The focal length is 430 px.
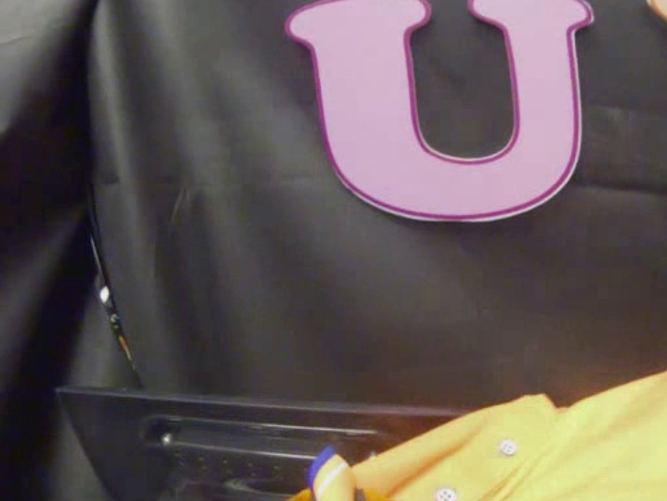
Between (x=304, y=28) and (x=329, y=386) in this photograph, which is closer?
(x=304, y=28)

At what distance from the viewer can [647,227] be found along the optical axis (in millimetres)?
374

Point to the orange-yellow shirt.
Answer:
[623,496]

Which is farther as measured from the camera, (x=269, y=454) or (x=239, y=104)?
(x=239, y=104)

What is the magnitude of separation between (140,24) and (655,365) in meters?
0.755

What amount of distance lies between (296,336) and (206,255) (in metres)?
0.153

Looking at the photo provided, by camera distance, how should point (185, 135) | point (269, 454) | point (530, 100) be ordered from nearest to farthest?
point (269, 454), point (530, 100), point (185, 135)

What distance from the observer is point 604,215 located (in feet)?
1.270

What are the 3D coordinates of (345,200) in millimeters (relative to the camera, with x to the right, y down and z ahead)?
(12, -63, 462)

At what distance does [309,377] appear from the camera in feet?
1.653

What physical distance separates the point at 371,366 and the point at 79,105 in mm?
479

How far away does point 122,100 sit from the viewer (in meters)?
0.385

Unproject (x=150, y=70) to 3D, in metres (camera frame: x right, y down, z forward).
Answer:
(-0.196, -0.233, 0.400)

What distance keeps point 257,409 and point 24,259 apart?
0.291 m

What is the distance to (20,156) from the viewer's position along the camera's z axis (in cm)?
31.8

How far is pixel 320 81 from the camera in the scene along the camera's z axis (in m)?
0.420

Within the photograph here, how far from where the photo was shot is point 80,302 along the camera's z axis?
0.405 metres

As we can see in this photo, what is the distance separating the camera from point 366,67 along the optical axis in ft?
1.322
